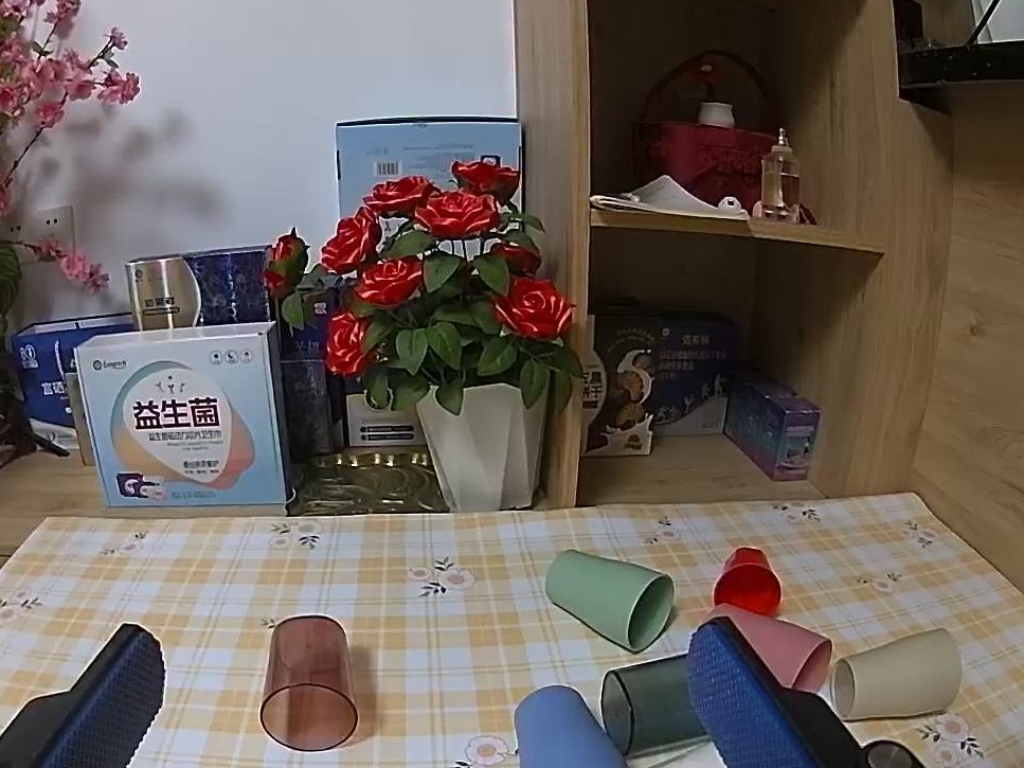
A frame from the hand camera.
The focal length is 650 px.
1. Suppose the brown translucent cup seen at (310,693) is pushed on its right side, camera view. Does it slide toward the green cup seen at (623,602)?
no
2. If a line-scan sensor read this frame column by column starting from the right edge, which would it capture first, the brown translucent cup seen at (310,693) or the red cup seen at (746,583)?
the red cup
